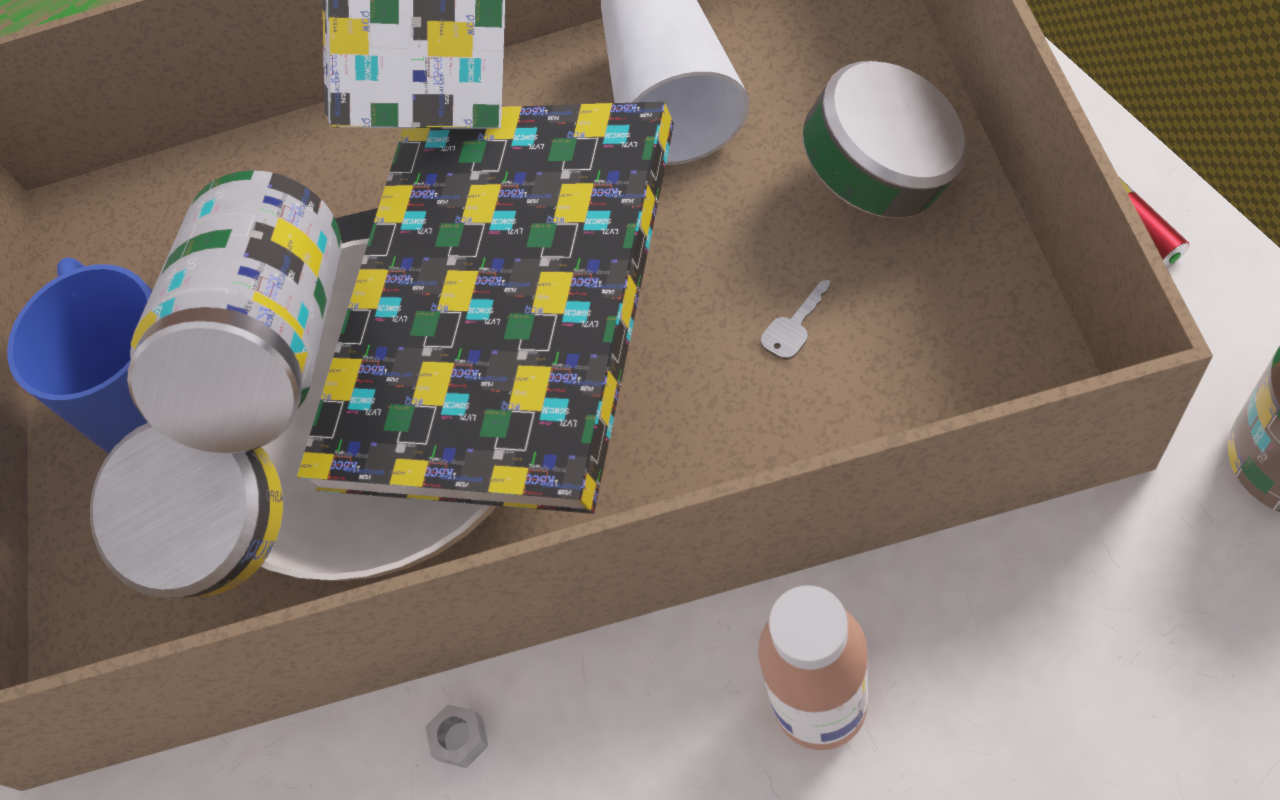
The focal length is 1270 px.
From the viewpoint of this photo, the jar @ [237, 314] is 21.4 in away.
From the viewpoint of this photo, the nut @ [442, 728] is 24.6 in away.
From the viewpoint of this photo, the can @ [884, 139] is 26.0 in away.
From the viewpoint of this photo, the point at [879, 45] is 30.6 in away.
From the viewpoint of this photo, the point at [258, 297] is 21.8 in away.
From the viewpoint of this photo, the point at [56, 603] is 27.4 in away.
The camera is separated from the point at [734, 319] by 27.8 in.
